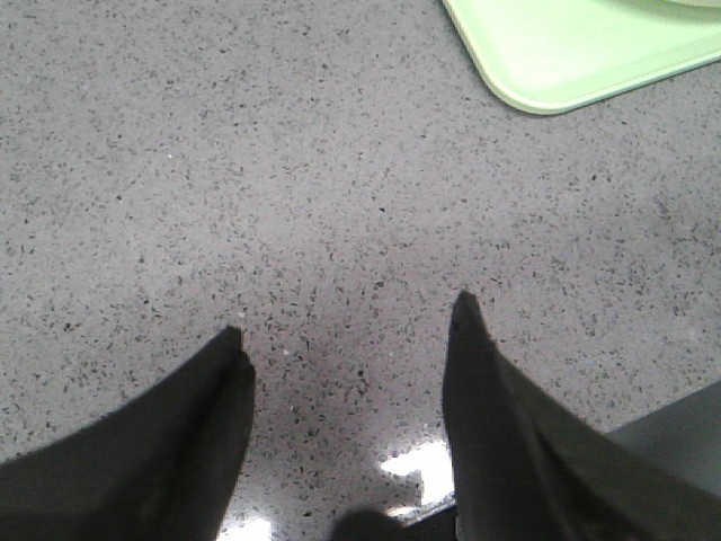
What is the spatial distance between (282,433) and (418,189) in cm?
13.0

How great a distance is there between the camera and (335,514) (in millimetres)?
226

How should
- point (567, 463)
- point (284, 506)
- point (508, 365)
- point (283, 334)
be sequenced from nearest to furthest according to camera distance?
point (567, 463), point (508, 365), point (284, 506), point (283, 334)

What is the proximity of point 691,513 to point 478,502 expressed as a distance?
0.042 m

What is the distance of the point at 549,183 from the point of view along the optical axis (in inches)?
11.08

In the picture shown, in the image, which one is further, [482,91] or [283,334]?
[482,91]

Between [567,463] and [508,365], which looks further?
[508,365]

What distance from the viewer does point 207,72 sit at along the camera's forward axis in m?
0.287

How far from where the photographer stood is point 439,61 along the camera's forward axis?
0.987ft

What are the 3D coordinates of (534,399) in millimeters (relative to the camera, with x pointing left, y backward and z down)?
(-28, -89, 25)

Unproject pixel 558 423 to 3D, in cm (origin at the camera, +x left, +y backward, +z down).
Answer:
(-2.9, -8.3, 2.6)

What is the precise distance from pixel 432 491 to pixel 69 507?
0.196m

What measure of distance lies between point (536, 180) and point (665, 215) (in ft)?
0.218

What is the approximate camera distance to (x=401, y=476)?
232mm

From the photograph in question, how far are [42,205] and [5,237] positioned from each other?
2.1 centimetres

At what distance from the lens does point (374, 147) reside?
0.281m

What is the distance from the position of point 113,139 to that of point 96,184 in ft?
0.081

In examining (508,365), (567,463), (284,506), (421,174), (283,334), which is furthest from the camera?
(421,174)

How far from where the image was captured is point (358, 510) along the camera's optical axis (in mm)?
227

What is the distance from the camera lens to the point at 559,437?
0.257 ft

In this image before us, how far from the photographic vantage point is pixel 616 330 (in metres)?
0.259

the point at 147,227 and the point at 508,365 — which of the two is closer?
the point at 508,365

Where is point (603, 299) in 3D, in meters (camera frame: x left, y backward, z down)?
(-0.115, -0.264, 0.025)
